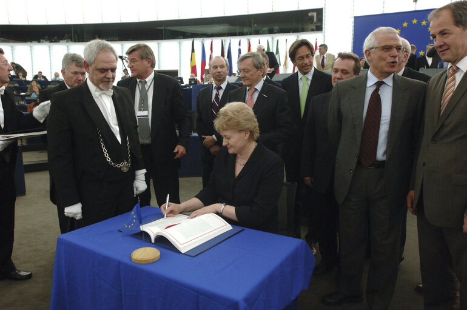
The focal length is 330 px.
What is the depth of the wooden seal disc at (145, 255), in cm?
137.9
